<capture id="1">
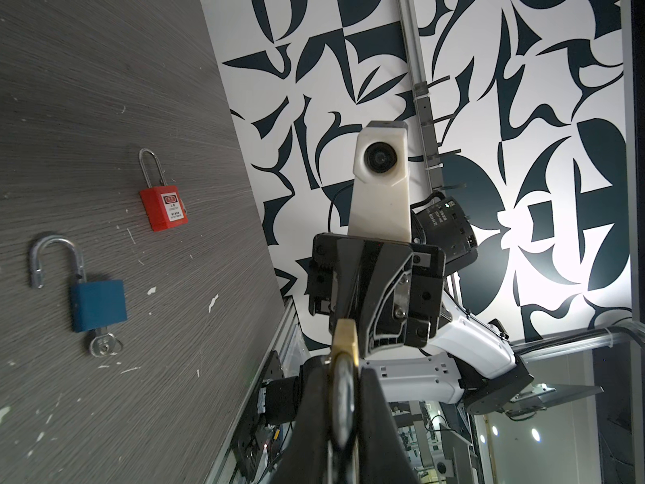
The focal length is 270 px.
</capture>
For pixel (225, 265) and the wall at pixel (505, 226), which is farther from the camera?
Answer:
wall at pixel (505, 226)
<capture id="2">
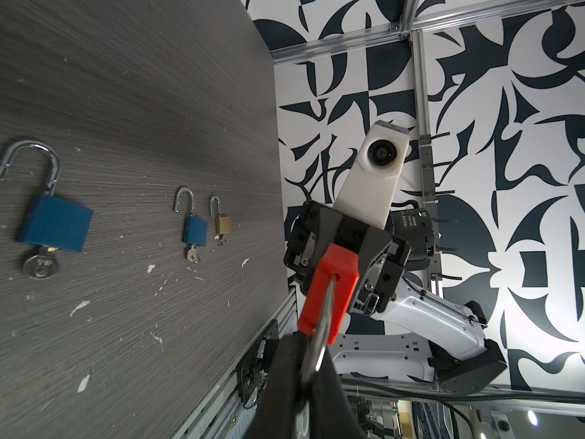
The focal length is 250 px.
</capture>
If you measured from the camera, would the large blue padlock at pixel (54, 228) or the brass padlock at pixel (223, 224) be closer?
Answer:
large blue padlock
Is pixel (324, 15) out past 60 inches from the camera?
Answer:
Nope.
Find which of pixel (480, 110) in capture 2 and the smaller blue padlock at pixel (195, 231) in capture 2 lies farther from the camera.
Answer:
pixel (480, 110) in capture 2
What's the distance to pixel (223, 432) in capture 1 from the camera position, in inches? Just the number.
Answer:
14.8
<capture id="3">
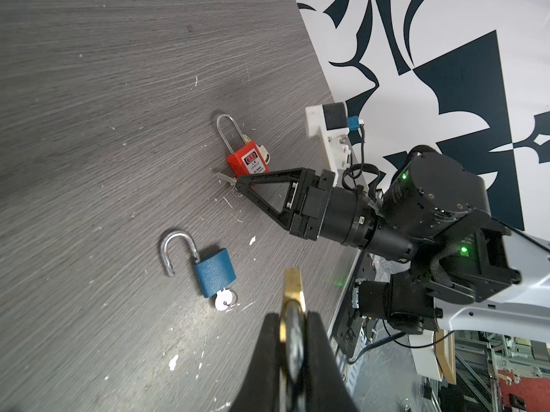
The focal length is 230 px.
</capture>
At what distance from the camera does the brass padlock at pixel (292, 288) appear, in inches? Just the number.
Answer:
3.7
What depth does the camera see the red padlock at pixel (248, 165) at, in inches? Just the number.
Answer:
11.2
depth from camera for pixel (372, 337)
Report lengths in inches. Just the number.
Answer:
19.3
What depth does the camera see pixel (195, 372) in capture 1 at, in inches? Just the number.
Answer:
13.6
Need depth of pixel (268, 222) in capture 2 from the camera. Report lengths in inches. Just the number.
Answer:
25.8
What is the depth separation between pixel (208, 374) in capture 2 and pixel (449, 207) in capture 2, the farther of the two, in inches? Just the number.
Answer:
13.1
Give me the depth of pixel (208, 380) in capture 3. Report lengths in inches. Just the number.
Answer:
9.5
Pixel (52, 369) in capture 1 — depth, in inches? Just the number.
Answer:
8.1
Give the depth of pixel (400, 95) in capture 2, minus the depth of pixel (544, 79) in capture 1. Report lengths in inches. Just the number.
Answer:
5.5
